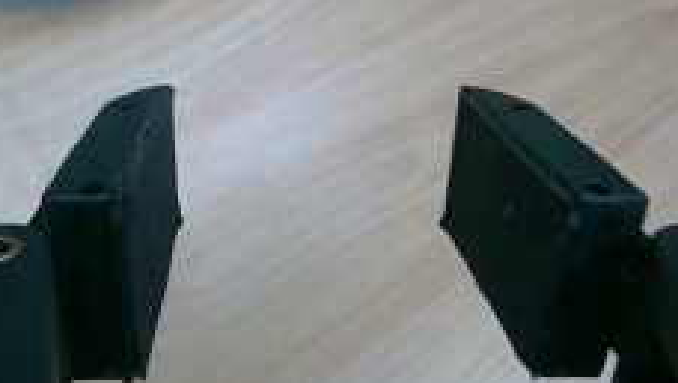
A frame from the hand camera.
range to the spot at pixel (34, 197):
19 cm
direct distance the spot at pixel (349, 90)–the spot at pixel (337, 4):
5 cm
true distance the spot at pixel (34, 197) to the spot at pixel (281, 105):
9 cm
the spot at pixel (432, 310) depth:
21 cm
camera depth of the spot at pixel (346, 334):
20 cm
